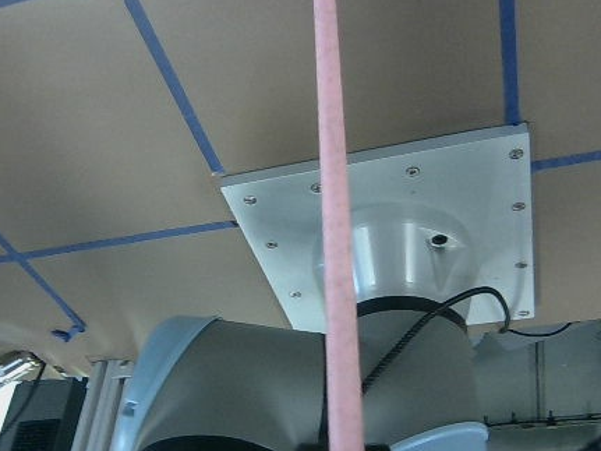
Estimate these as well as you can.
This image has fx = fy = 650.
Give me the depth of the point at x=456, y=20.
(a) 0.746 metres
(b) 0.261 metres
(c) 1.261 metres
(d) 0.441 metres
(d)
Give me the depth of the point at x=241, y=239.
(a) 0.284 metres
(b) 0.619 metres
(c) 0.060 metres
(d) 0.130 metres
(b)
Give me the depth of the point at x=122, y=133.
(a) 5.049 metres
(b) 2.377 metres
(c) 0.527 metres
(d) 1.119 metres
(c)
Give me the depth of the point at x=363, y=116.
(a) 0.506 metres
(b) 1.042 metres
(a)
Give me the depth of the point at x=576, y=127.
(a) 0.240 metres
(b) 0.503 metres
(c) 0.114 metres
(b)
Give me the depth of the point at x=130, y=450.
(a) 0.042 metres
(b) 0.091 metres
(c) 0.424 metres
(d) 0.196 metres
(c)
